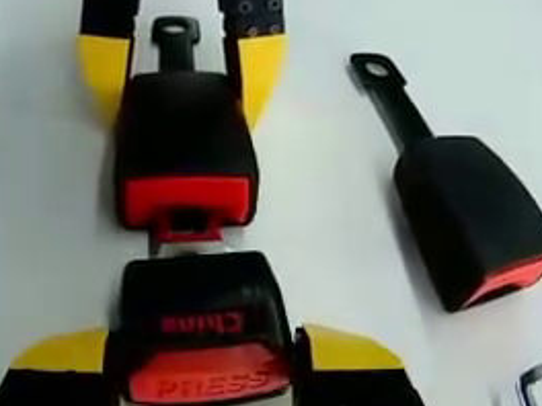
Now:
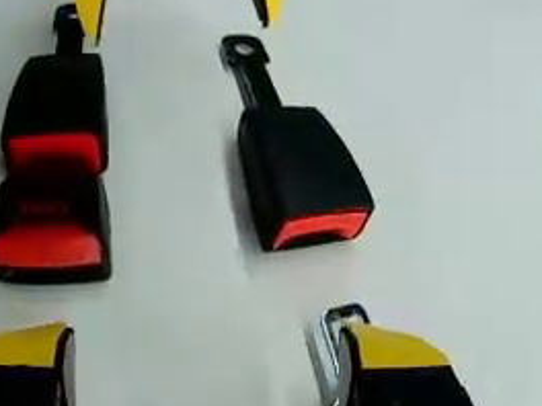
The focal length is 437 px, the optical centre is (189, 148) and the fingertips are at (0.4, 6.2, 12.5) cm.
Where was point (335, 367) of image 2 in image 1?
out of view
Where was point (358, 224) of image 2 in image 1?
[541, 271]
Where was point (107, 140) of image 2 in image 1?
[258, 183]
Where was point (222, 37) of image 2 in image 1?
[350, 56]
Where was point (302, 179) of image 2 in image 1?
[488, 224]
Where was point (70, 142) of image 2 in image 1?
[211, 186]
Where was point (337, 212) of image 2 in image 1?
[529, 261]
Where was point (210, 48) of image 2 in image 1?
[334, 68]
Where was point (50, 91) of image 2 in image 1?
[170, 122]
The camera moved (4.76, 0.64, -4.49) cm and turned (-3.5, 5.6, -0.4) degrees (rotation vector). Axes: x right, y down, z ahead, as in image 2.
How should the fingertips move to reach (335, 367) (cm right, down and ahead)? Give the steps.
Same point in image 1: out of view, so can't triangulate
Depth ~ 16.1 cm
Right of the camera ~ 6.1 cm
Down from the camera ~ 9.3 cm
Offset = (right, down, depth) - fingertips = (6.1, 9.3, 16.1) - (0.4, 6.2, 12.5) = (5.7, 3.1, 3.6) cm
Would closing now pinch that exact spot? no
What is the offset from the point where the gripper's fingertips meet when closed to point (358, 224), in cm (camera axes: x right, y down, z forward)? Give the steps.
Same point in image 1: (541, 271)
Lens distortion: too large to triangulate
Depth ~ 18.9 cm
Right of the camera ~ 7.8 cm
Down from the camera ~ 3.5 cm
Offset = (right, down, depth) - fingertips = (7.8, 3.5, 18.9) - (0.4, 6.2, 12.5) = (7.4, -2.7, 6.4) cm
Would closing now pinch that exact spot? no
